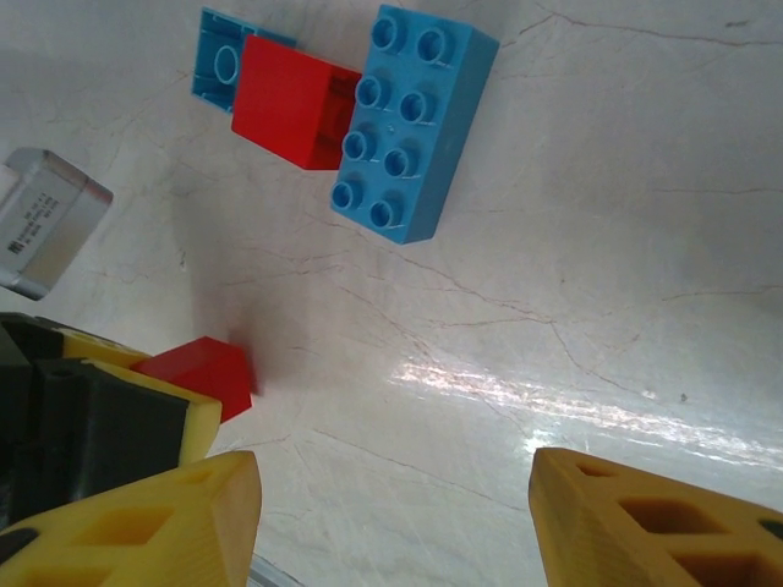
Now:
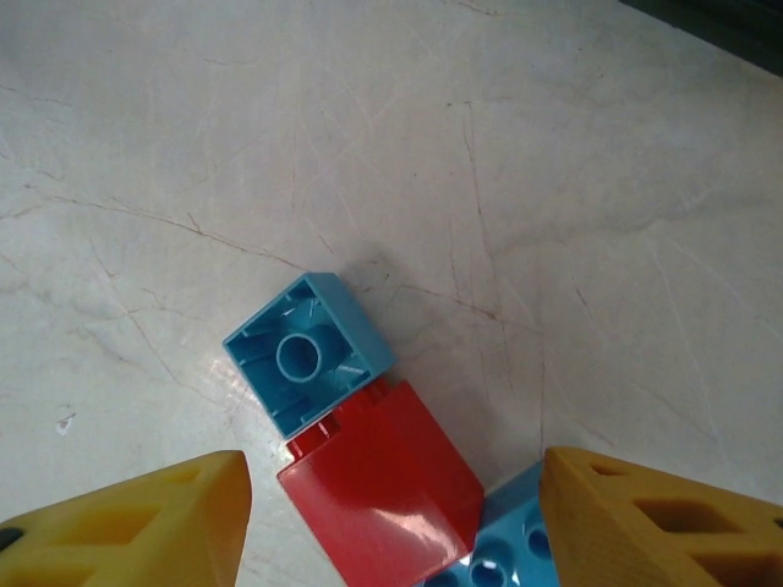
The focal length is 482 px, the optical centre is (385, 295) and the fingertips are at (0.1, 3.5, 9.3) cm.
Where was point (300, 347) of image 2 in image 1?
[229, 58]
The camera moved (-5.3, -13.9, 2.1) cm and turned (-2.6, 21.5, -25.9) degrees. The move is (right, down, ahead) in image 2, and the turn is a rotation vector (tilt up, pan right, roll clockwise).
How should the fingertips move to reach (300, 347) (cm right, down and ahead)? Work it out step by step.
Match in image 1: (229, 58)
Lens distortion: small
Without the rotation = (229, 58) rotated by (2.6, -21.5, 25.9) degrees = (154, -112)
Parallax in y = -112 - 347 = -459 px
Pixels from centre = -112 - 295 = -407 px
Depth = (focal length * move down - pixels from centre * move ahead) / parallax = (482 * (-13.9) - (-407) * 2.1) / (-459) = (-6699.8 - (-854.7)) / (-459) = -5845.1 / (-459) = 12.7 cm
Right of the camera = (x - centre x) * depth / focal length = (300 - 385) * 12.7 / 482 = -2.2 cm
Down from the camera = (y - centre y) * depth / focal length = (347 - 295) * 12.7 / 482 = 1.4 cm
Offset = (right, down, depth) - fingertips = (-2.2, 1.4, 12.7) - (0.1, 3.5, 9.3) = (-2.3, -2.1, 3.4) cm
Between the fingers? no
